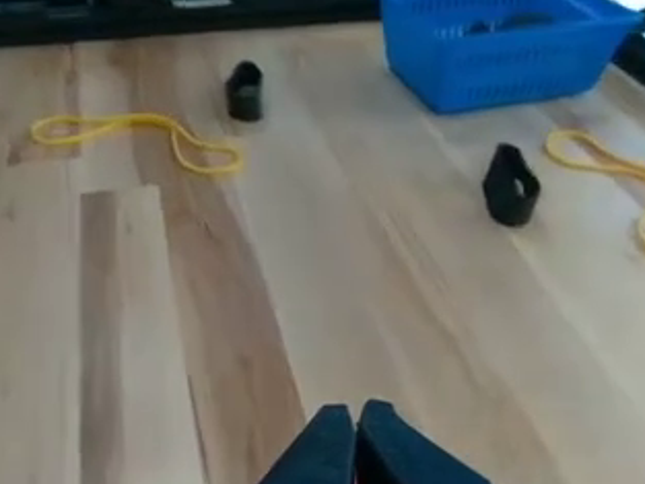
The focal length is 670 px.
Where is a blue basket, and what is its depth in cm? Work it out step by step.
Location: (470, 68)
Opposite edges: (385, 49), (636, 25)
Size in the image = √((636 - 385)² + (49 - 25)²) = 252 px
True size ≈ 16.6 cm
Distance from the camera = focal length × true size / size in the image = 670 × 16.6 / 252 = 44.1 cm
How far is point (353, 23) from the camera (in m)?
0.572
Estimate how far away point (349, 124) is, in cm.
44.2
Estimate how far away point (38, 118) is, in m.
0.441
